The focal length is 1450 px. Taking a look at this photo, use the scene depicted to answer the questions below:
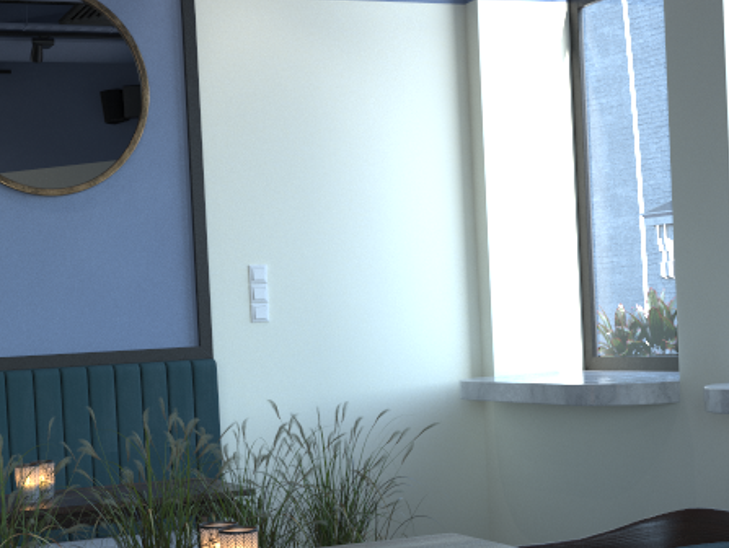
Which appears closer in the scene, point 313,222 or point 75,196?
point 75,196

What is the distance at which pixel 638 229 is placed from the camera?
252 inches

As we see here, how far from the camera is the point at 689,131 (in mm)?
5292

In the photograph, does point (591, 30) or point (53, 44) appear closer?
point (53, 44)

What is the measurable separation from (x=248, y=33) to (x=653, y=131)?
1762 mm

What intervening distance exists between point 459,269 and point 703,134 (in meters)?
1.64

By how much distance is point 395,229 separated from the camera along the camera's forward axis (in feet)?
21.2

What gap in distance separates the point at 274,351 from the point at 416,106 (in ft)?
4.22

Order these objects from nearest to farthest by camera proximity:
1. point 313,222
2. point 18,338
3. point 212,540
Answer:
point 212,540
point 18,338
point 313,222

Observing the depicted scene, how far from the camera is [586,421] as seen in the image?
590 centimetres

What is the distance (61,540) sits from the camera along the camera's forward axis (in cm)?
566

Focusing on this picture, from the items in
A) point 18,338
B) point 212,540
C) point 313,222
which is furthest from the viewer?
point 313,222

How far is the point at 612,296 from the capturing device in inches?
259

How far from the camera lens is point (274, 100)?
6249 mm

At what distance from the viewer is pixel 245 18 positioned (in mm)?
6210

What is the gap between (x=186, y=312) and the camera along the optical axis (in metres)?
6.02

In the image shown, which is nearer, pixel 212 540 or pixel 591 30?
pixel 212 540

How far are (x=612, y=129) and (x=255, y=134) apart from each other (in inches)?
62.7

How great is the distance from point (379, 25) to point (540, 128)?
878 mm

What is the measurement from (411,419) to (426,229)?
86 cm

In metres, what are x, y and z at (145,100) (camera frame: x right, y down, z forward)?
(-0.90, -0.72, 5.97)

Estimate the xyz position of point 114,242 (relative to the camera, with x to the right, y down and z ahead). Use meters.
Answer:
(-1.03, -0.13, 5.90)

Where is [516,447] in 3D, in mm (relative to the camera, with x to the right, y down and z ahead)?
(662, 763, 6377)
